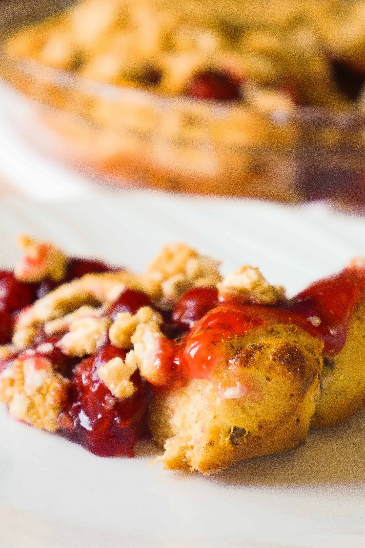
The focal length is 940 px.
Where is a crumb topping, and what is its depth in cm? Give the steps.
Position in the image: (78, 297)
Edge pixels: (17, 319), (136, 275)
Size in the image = sqrt((136 - 17)^2 + (319 - 275)^2) = 127 px
Actual size ≈ 3.1 cm
Depth = focal length * actual size / size in the image = 940 * 3.1 / 127 = 22.9 cm
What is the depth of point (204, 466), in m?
0.193
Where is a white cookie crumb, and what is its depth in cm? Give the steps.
Position in the image: (250, 287)
Edge pixels: (217, 283), (283, 294)
Size in the image = sqrt((283 - 217)^2 + (294 - 283)^2) = 67 px
Actual size ≈ 1.5 cm
Depth = focal length * actual size / size in the image = 940 * 1.5 / 67 = 21.0 cm
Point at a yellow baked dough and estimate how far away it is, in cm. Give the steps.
Position in the image: (250, 415)
Edge pixels: (161, 459), (322, 346)
Size in the image = sqrt((322 - 161)^2 + (459 - 346)^2) = 197 px
Actual size ≈ 4.1 cm
Depth = focal length * actual size / size in the image = 940 * 4.1 / 197 = 19.6 cm
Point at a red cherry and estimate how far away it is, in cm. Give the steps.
Position in the image: (103, 409)
Edge pixels: (97, 352), (112, 455)
Size in the image = sqrt((112 - 97)^2 + (455 - 352)^2) = 104 px
Actual size ≈ 2.2 cm
Depth = focal length * actual size / size in the image = 940 * 2.2 / 104 = 19.9 cm
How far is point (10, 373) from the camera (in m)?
0.211
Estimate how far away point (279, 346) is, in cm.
19.4
